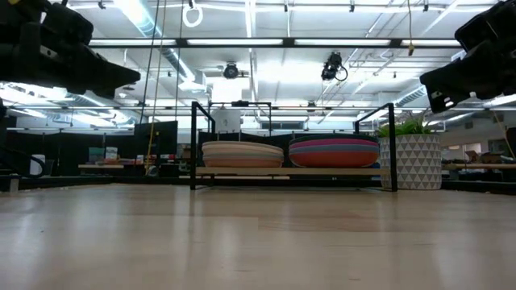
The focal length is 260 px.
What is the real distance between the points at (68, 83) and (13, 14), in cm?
11.2
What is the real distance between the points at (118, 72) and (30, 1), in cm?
16.2
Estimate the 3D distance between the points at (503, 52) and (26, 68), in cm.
55.2
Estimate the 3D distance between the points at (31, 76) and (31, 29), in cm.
5.1
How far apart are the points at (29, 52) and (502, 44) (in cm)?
56.3
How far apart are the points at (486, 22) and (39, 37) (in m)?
0.546
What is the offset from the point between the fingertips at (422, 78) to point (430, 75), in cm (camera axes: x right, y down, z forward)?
0.7, -0.2, -0.7
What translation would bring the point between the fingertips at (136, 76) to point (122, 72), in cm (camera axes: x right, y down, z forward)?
-1.5, -0.3, -1.1
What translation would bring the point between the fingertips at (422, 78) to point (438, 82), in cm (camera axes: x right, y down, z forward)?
1.6, 0.7, -0.8
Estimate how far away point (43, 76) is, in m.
0.306
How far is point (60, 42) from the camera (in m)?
0.356
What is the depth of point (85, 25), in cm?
39.5
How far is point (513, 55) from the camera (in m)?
0.303
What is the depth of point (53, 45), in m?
0.355
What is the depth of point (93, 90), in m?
0.395
